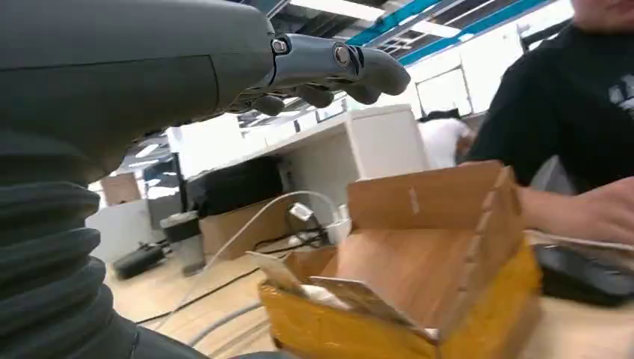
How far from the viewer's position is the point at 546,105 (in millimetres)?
582

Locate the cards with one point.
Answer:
[345,290]

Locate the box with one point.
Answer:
(463, 262)

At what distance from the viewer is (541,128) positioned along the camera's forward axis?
58.5 centimetres

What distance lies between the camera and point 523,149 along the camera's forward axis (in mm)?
591
